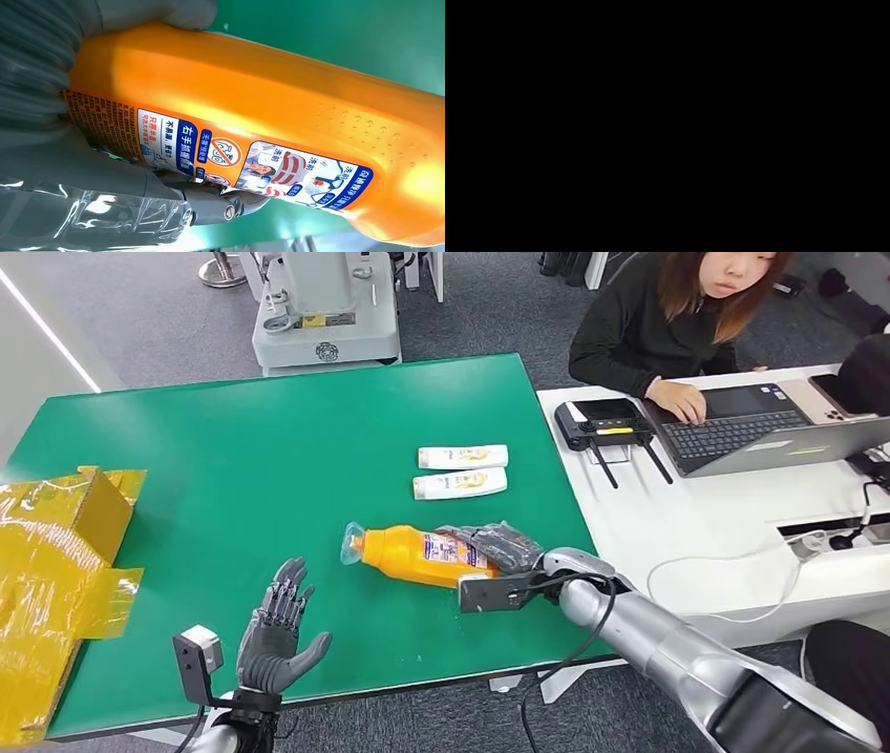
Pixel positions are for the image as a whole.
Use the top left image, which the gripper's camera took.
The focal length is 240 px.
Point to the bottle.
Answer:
(273, 110)

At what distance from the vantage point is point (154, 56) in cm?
8.7
